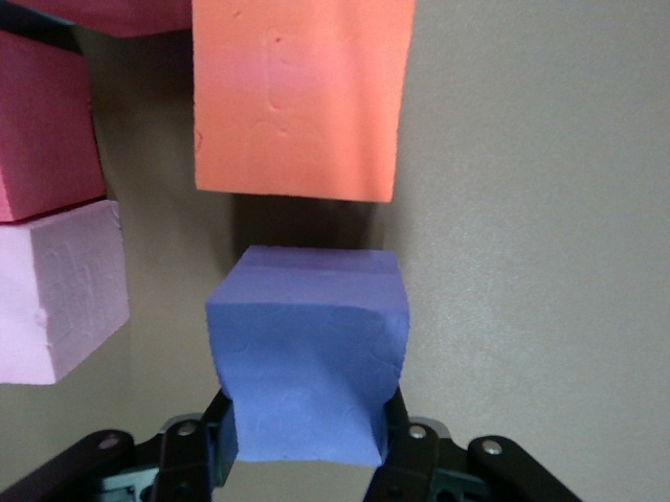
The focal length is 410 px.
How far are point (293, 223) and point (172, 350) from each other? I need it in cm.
9.5 cm.
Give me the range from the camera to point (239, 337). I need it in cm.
12.4 cm.
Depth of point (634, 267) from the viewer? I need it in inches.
7.1 in.
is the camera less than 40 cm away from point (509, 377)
Yes.
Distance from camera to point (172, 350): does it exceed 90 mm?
Yes.
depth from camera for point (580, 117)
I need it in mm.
165 mm.
